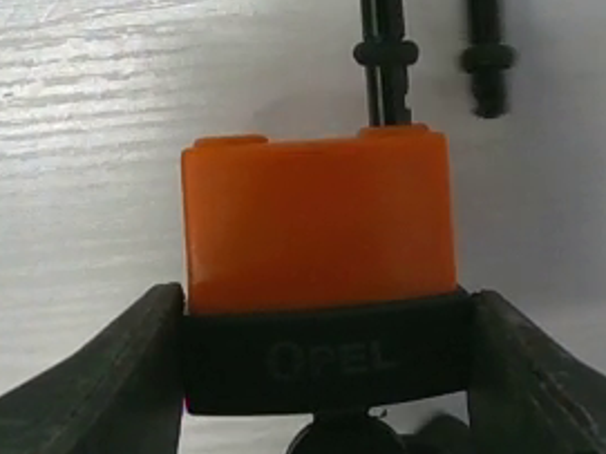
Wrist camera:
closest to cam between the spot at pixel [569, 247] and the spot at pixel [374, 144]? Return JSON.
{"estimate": "spot at pixel [374, 144]"}
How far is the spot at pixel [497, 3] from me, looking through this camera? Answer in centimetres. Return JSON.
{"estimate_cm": 15.8}
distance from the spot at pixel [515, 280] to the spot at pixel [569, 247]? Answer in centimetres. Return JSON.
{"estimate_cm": 1.2}
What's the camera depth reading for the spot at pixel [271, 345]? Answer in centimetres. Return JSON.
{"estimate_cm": 13.1}
